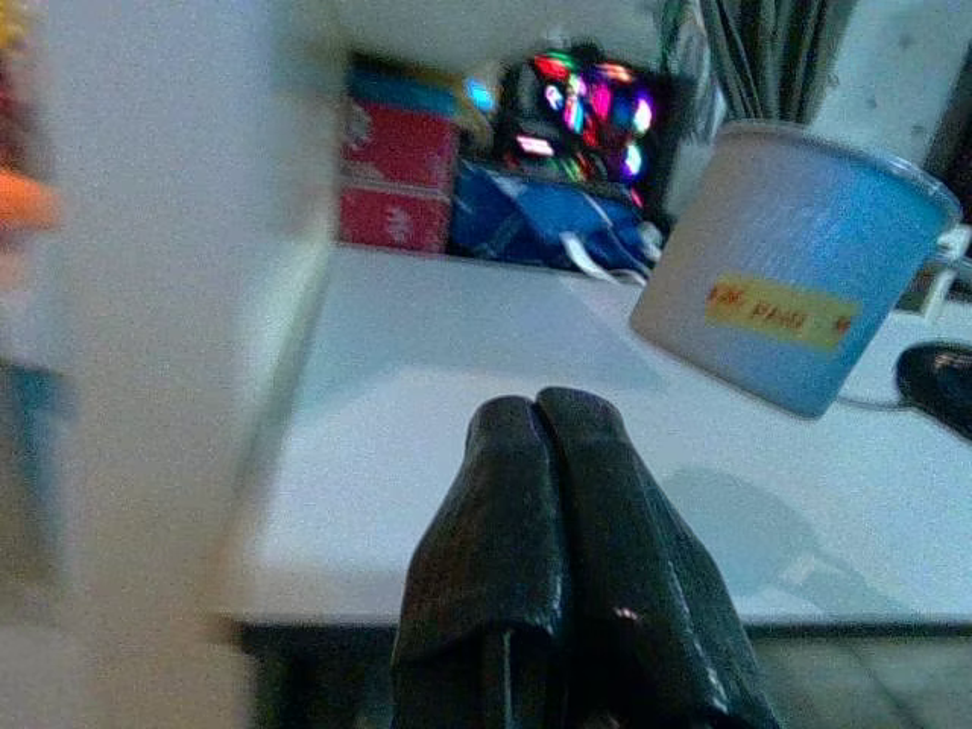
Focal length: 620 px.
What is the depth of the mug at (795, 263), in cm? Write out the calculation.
Actual size: about 8.4 cm
Opposite edges: (734, 387), (853, 149)
Apparent size = sqrt((853 - 734)^2 + (387 - 149)^2) = 266 px
Depth = focal length * actual size / apparent size = 620 * 8.4 / 266 = 19.6 cm
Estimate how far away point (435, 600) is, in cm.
6.1
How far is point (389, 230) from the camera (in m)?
0.84
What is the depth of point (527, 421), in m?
0.08
